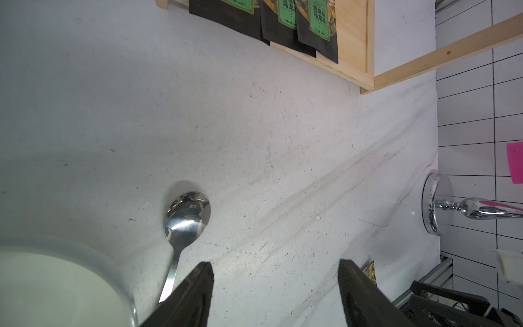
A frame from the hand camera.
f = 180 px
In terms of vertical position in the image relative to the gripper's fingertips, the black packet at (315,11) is further up.
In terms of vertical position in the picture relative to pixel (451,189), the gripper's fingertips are further down.
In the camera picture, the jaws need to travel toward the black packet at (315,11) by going up.
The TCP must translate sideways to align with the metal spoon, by 6.9 cm left.
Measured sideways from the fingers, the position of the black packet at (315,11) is 5.5 cm right.
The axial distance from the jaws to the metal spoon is 5.6 cm.
